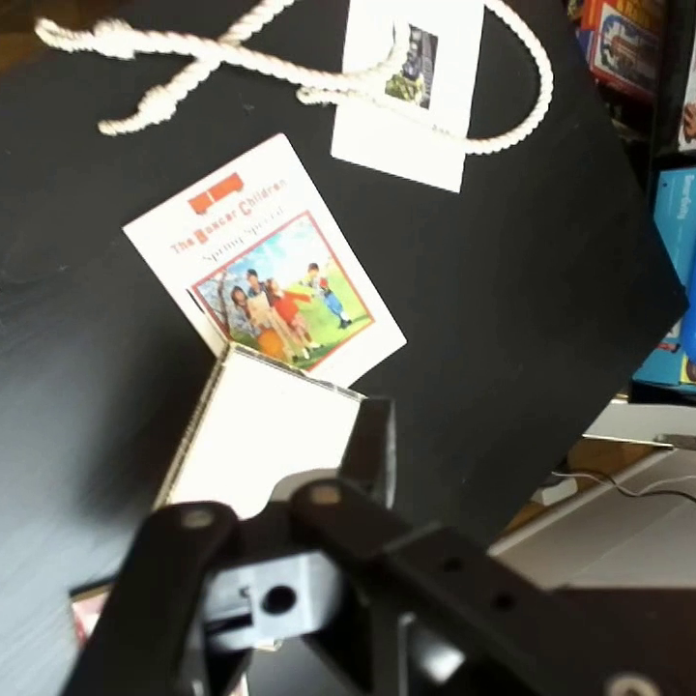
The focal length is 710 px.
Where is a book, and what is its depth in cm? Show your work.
Position in the image: (239, 243)
Edge pixels: (195, 329), (345, 239)
Size in the image = √((345 − 195)² + (329 − 239)²) = 175 px
Actual size ≈ 13.7 cm
Distance = focal length × actual size ÷ size in the image = 710 × 13.7 ÷ 175 = 55.6 cm
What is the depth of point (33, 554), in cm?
47.3
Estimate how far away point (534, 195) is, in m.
0.697
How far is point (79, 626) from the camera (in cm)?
48.6
